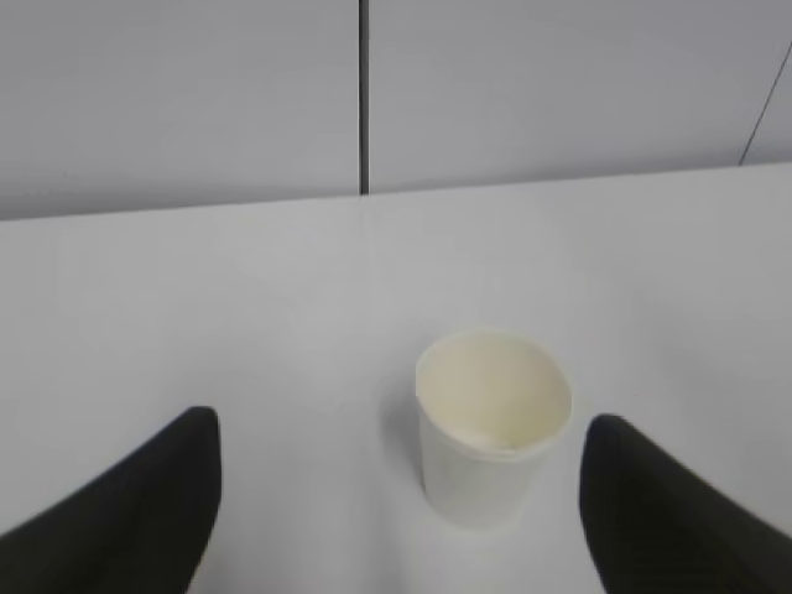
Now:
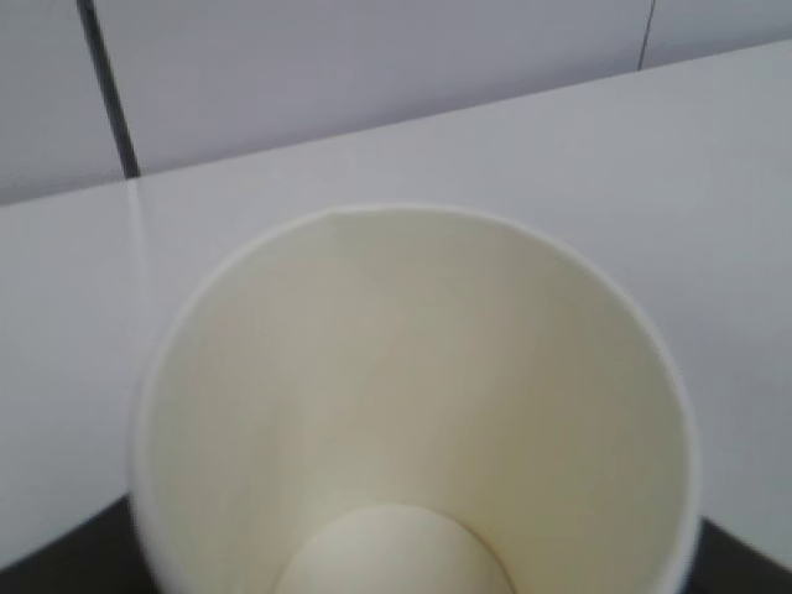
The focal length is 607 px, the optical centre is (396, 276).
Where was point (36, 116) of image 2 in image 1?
[320, 150]
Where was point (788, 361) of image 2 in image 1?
[726, 397]
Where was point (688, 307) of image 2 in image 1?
[683, 353]
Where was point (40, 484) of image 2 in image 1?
[331, 362]
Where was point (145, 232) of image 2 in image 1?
[373, 235]
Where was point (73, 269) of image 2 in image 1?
[335, 251]
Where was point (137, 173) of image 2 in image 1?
[367, 191]
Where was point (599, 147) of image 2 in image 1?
[676, 229]
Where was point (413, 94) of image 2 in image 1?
[554, 161]
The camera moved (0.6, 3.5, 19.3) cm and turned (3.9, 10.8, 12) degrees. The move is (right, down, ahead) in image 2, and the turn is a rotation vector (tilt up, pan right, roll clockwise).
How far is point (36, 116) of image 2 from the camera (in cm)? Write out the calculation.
Same point in image 1: (320, 150)
Lens distortion: small
Without the rotation = (320, 150) rotated by (-3.9, -10.8, -12) degrees = (180, 219)
Parallax in x = 180 - 36 = 144 px
Pixels from centre = 180 - 396 = -216 px
Depth = (focal length * move right - pixels from centre * move ahead) / parallax = (607 * 0.6 - (-216) * 19.3) / 144 = (364.2 - (-4168.8)) / 144 = 4533 / 144 = 31.5 cm
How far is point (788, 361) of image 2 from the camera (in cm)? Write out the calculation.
Same point in image 1: (726, 397)
Lens distortion: small
Without the rotation = (726, 397) rotated by (-3.9, -10.8, -12) degrees = (614, 373)
Parallax in x = 614 - 788 = -174 px
Pixels from centre = 614 - 396 = 218 px
Depth = (focal length * move right - pixels from centre * move ahead) / parallax = (607 * 0.6 - 218 * 19.3) / (-174) = (364.2 - 4207.4) / (-174) = -3843.2 / (-174) = 22.1 cm
